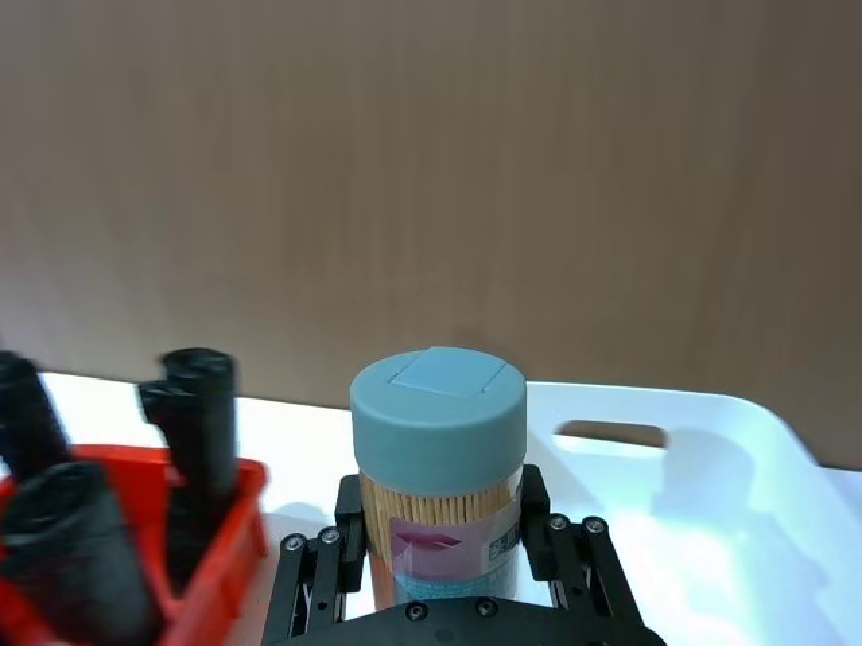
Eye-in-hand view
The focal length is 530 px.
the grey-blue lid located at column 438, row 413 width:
4.2 cm
